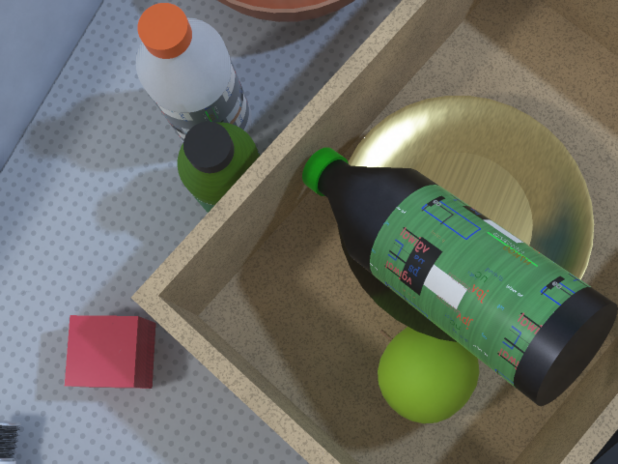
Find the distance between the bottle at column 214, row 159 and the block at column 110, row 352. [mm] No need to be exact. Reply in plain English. Taking depth into account, the bottle at column 214, row 159 and the block at column 110, row 352 are 157 millimetres apart.
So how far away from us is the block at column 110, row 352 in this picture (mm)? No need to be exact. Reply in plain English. The image puts the block at column 110, row 352 at a depth of 559 millimetres.
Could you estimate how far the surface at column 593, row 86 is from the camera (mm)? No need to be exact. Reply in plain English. The surface at column 593, row 86 has a depth from the camera of 619 millimetres.
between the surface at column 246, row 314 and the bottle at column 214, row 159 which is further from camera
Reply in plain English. Between the surface at column 246, row 314 and the bottle at column 214, row 159, the greater distance from the camera belongs to the surface at column 246, row 314.
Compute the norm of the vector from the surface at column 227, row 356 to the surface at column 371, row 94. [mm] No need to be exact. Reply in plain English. Taking depth into account, the surface at column 227, row 356 and the surface at column 371, row 94 are 206 millimetres apart.
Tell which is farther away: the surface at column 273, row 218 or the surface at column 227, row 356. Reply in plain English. When the surface at column 273, row 218 and the surface at column 227, row 356 are compared by camera distance, the farther is the surface at column 273, row 218.
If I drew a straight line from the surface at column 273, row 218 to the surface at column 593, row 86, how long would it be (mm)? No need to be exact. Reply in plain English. distance from the surface at column 273, row 218 to the surface at column 593, row 86 is roughly 263 millimetres
